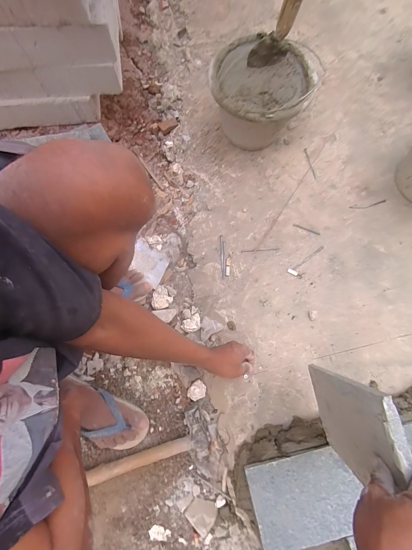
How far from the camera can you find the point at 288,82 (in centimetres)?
61.9

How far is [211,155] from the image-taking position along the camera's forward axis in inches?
29.77

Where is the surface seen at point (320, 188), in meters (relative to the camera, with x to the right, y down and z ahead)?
(0.322, -0.243, 0.723)

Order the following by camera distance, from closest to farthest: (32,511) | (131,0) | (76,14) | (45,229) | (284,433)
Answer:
(45,229), (32,511), (76,14), (284,433), (131,0)

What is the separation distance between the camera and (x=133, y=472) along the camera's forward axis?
0.58 m

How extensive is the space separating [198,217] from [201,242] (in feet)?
0.26

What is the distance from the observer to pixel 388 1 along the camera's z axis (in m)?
0.87

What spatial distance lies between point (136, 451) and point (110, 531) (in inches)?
6.40

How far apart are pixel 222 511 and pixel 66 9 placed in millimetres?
1024

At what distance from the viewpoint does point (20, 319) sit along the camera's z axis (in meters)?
0.21

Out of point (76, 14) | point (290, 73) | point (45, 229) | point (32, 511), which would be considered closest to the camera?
point (45, 229)

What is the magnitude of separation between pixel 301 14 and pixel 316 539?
138.7 cm

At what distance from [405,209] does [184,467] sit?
2.844 ft

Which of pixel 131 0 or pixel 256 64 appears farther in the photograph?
pixel 131 0

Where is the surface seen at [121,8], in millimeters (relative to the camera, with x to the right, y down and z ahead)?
(-257, -812, 786)

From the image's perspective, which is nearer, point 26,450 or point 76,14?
point 26,450

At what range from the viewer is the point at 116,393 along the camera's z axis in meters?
0.63

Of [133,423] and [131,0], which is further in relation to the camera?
[131,0]

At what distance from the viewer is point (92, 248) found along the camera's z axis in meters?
0.27

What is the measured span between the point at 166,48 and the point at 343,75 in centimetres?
56.4

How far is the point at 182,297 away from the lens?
0.70 meters

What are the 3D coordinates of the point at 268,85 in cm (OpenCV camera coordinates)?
(14.8, -44.6, 60.6)

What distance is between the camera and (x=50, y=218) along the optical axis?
0.744 ft
